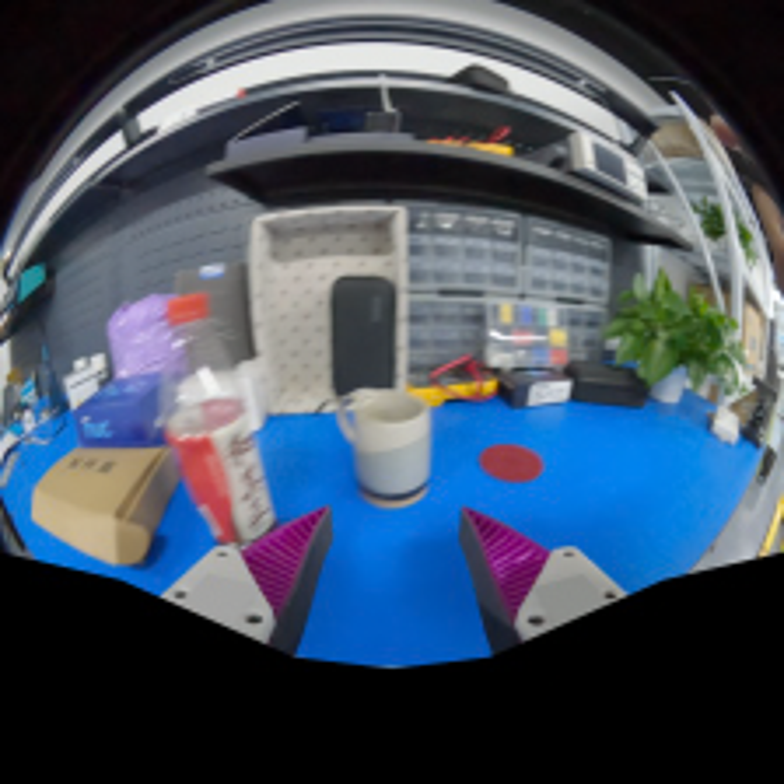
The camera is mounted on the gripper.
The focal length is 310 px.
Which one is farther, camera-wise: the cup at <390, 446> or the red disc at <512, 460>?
The red disc.
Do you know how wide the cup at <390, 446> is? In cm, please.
7.7 centimetres.
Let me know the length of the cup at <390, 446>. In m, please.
0.118 metres.
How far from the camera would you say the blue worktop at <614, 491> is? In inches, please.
11.7 inches.
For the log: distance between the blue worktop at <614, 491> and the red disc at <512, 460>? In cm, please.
15.4 centimetres.
